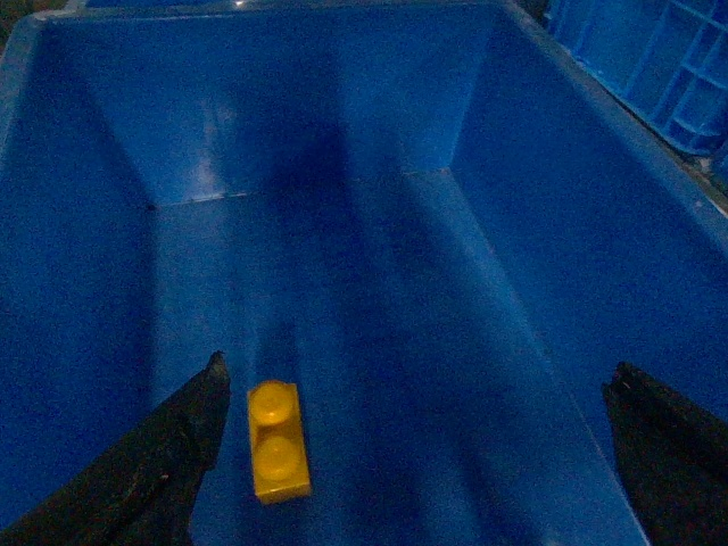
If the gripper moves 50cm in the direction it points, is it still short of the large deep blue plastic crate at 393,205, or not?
no
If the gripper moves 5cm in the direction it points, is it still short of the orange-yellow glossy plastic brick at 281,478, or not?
yes
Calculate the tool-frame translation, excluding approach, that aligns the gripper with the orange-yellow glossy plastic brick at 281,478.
left: 5.9cm, then down: 14.9cm
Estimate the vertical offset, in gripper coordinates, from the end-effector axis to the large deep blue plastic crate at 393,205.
down: 9.5cm
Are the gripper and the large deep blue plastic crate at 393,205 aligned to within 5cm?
no
